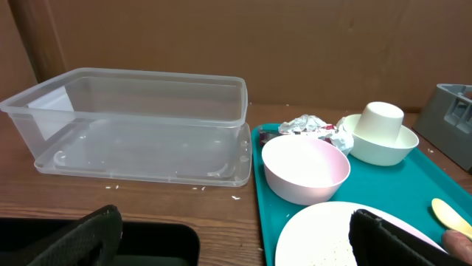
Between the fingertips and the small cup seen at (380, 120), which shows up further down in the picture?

The fingertips.

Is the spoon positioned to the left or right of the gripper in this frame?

Right.

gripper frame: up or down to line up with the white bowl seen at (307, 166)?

Down.

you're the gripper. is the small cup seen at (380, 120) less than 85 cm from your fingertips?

Yes.

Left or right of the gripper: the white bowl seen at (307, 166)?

Right.

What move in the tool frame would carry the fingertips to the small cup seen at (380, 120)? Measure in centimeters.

Right: 23.2 cm, down: 7.7 cm, forward: 28.2 cm.

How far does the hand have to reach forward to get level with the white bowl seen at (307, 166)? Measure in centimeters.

24.3 cm.

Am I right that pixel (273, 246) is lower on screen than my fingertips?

Yes.

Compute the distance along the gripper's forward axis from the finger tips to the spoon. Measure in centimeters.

15.6 cm.

